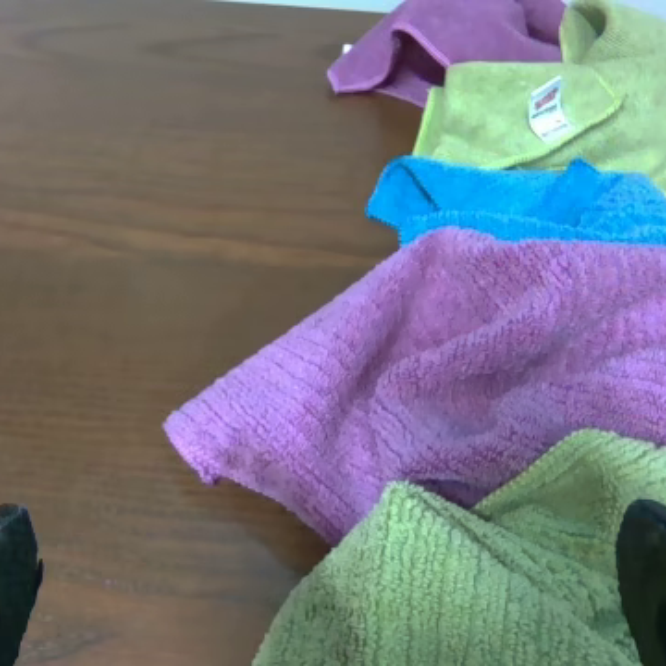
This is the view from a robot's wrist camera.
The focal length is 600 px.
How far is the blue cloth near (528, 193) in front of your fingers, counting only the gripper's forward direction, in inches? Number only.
10.1
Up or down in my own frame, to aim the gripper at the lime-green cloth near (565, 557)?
down
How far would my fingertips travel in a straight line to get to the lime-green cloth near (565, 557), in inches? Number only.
4.3
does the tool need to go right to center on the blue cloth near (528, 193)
yes
